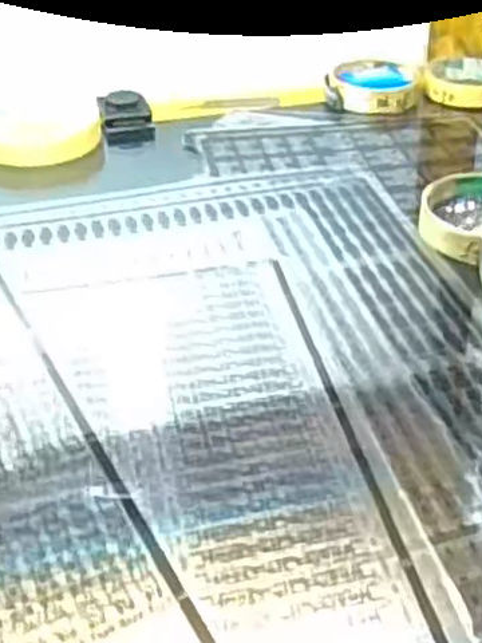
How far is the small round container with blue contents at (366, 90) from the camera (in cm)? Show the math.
Opposite edges: (326, 86), (418, 87)
Real span ~ 8.3 cm
Span in pixels = sqrt((418 - 326)**2 + (87 - 86)**2) = 92 px
Focal length ~ 840 px
Distance = focal length * real span / span in pixels = 840 * 8.3 / 92 = 75.8 cm
